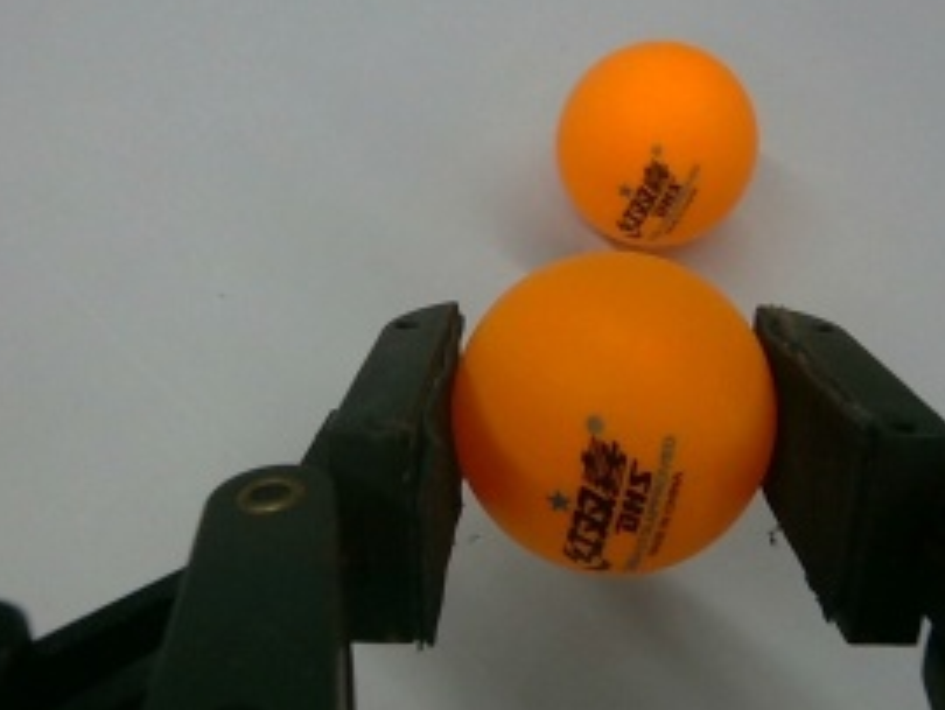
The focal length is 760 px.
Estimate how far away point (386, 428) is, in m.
0.07
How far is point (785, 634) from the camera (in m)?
0.14
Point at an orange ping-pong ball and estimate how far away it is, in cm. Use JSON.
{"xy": [610, 414], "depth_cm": 6.6}
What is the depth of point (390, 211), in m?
0.17
